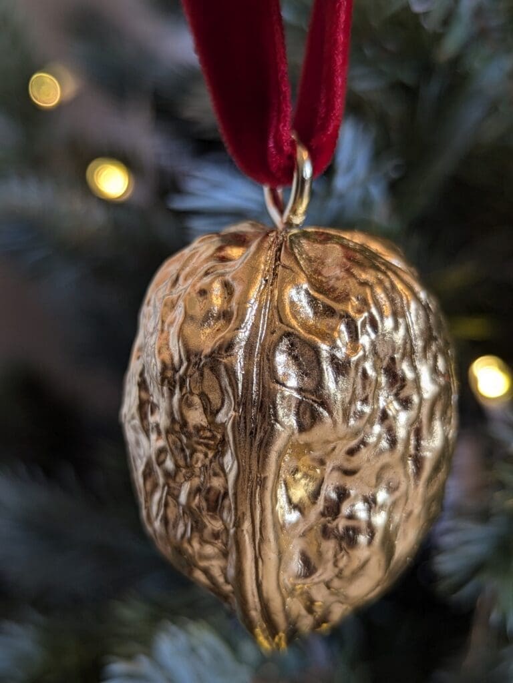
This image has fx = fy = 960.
[INFO] the gold walnut ornament at (289, 417) tip-to-tip length (cm): 5.0
[INFO] width of the gold walnut ornament at (289, 417) in scene (cm): 3.3
[INFO] the gold walnut ornament at (289, 417) distance from viewpoint (cm): 9.4
